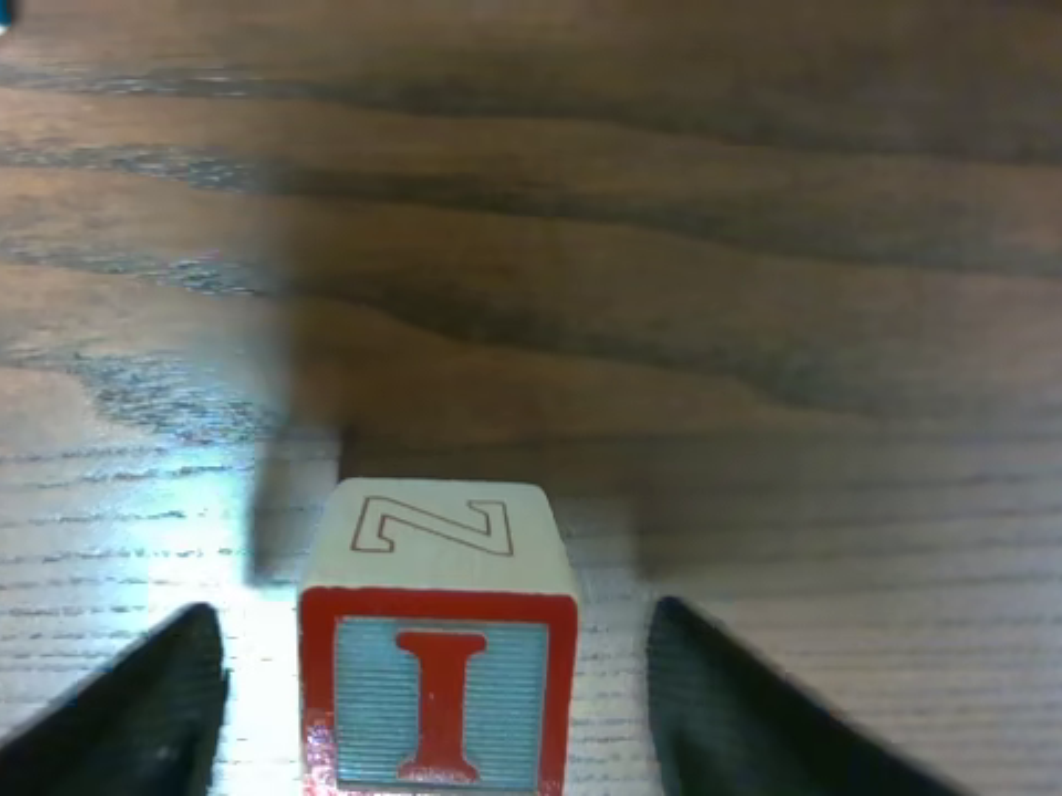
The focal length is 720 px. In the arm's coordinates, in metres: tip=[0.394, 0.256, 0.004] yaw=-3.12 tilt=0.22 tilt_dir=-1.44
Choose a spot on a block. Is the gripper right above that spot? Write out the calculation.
Block: at (439, 595)
Going straight down, the gripper lands at: (422, 658)
Error right in the picture: about 0.002 m
Error up in the picture: about 0.018 m
Picture right, in the arm's axes = (cos(yaw), sin(yaw)) = (cos(-3.12), sin(-3.12)) = (-1.000, -0.022)
Picture up, in the arm's axes = (-sin(yaw), cos(yaw)) = (0.022, -1.000)
Move = error right * picture right + error up * picture up = 0.002 * (-1.000, -0.022) + 0.018 * (0.022, -1.000) = (-0.002, -0.018) m
New position = tip + move = (0.394, 0.256) + (-0.002, -0.018) = (0.392, 0.238) m
Distance to move = sqrt((-0.002)^2 + (-0.018)^2) = 0.018 m
Lined up (within 0.02 m)? 0.018 < 0.02, so yes
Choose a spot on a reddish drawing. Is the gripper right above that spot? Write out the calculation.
Reddish drawing: at (383, 509)
Going straight down, the gripper lands at: (422, 658)
Error right in the picture: about -0.005 m
Error up in the picture: about 0.020 m
Picture right, in the arm's axes = (cos(yaw), sin(yaw)) = (cos(-3.12), sin(-3.12)) = (-1.000, -0.022)
Picture up, in the arm's axes = (-sin(yaw), cos(yaw)) = (0.022, -1.000)
Move = error right * picture right + error up * picture up = -0.005 * (-1.000, -0.022) + 0.020 * (0.022, -1.000) = (0.005, -0.020) m
New position = tip + move = (0.394, 0.256) + (0.005, -0.020) = (0.399, 0.236) m
Distance to move = sqrt(0.005^2 + (-0.020)^2) = 0.021 m
Lined up (within 0.02 m)? 0.021 >= 0.02, so no
